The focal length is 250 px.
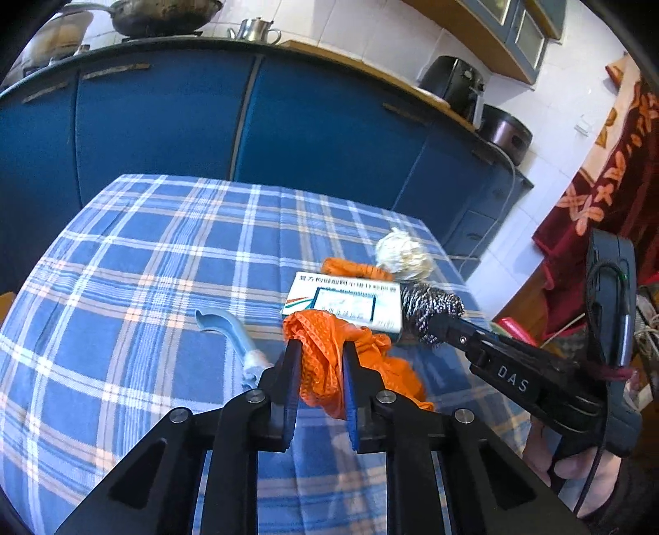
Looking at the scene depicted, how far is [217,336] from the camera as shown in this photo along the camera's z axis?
173 mm

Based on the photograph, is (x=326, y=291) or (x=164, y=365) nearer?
(x=164, y=365)

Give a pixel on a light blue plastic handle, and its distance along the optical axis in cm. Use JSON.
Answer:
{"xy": [231, 333], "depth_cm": 16.7}

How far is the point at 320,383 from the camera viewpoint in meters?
0.110

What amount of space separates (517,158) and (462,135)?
1.556 ft

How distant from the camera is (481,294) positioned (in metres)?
1.210

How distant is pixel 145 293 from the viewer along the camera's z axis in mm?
174

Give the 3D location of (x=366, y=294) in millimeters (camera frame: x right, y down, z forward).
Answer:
(34, 11, 200)

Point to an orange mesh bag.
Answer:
[325, 362]

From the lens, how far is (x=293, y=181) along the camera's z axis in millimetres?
559

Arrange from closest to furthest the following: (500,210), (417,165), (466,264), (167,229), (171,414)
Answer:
(171,414) → (167,229) → (417,165) → (500,210) → (466,264)

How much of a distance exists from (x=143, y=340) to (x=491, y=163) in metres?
1.051

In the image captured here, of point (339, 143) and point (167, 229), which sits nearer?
point (167, 229)

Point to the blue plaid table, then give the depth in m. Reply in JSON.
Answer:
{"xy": [144, 268], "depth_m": 0.191}

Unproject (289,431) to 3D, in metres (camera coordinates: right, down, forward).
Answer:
(-0.011, 0.047, 0.069)

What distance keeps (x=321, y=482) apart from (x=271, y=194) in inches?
13.81

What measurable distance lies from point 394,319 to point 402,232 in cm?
14.0

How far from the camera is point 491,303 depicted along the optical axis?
115.7cm

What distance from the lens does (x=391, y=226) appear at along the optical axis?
391 mm

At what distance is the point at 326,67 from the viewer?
376 mm

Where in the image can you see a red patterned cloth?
[610,165]
